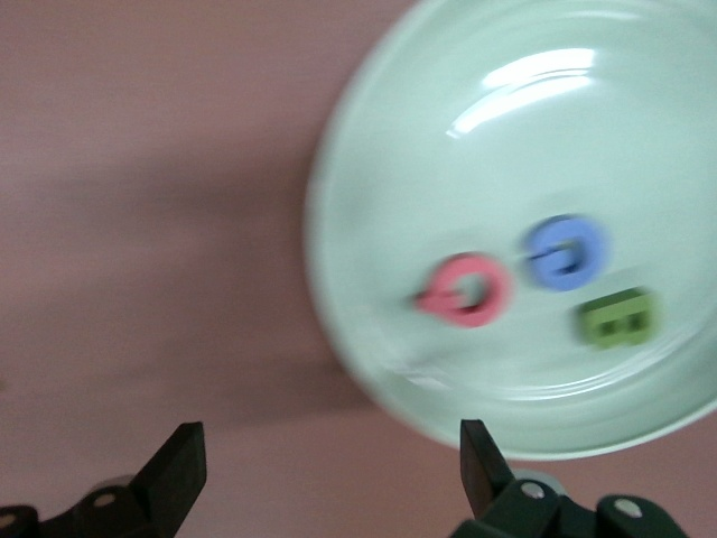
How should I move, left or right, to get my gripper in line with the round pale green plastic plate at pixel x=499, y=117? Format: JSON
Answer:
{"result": "right"}
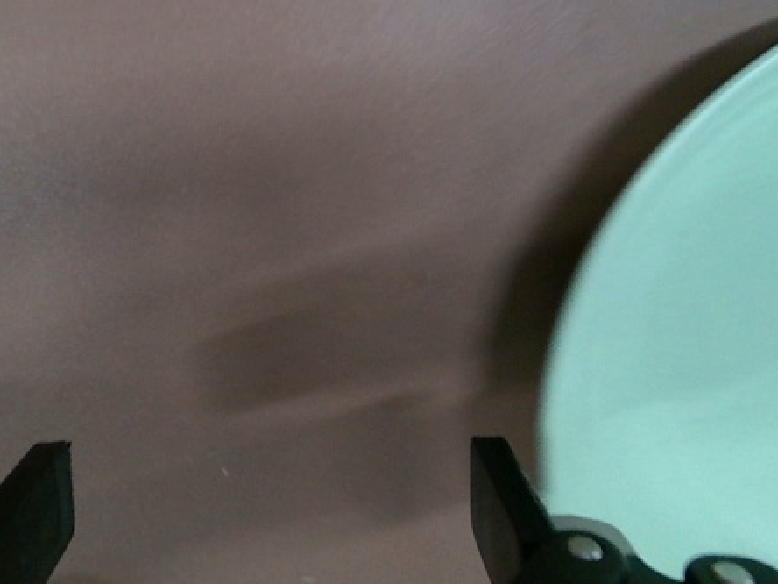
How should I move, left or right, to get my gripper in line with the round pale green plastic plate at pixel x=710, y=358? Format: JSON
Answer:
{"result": "right"}
